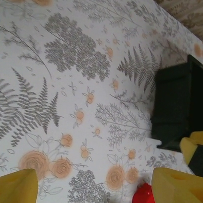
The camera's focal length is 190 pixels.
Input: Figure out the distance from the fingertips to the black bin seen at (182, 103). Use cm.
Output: 30.0
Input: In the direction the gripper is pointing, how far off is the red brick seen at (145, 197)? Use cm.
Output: 16.1
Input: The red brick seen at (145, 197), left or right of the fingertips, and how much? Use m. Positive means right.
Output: 0.089
